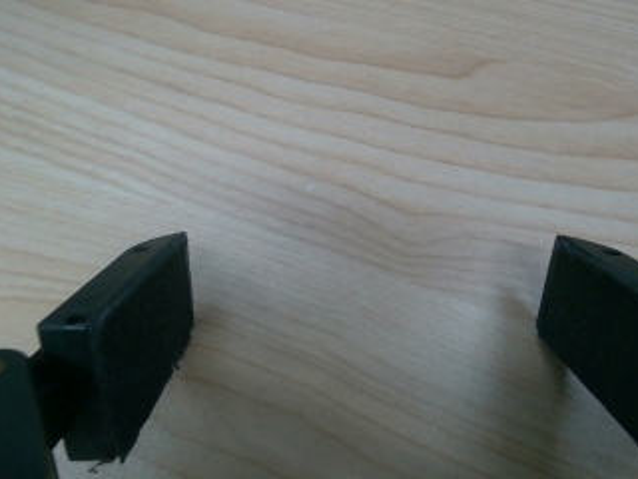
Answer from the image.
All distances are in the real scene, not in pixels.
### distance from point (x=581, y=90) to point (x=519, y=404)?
10.1 centimeters

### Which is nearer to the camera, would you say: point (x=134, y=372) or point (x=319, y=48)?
point (x=134, y=372)

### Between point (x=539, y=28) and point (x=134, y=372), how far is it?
16.4 centimeters

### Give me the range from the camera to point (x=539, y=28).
15.0 centimeters

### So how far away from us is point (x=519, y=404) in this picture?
9.3 centimeters

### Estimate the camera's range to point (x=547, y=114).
13.1 centimeters

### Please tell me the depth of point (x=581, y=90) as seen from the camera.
13.6 centimeters

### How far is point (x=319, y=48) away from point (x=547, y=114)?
7.6 centimeters

